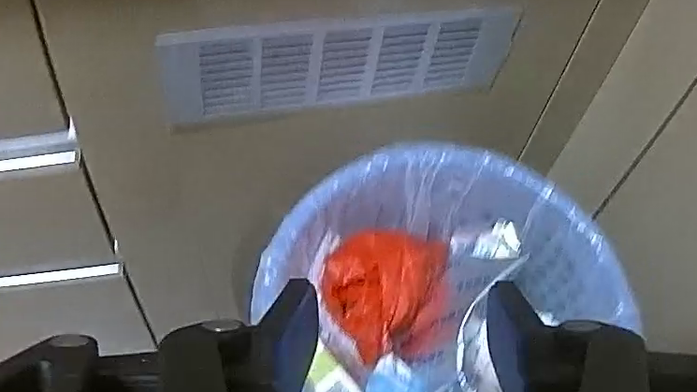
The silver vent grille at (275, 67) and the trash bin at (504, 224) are 186 millimetres apart.
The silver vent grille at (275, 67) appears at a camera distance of 422 millimetres.
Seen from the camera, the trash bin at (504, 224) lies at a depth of 469 millimetres.
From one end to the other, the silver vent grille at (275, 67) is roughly 230 millimetres.
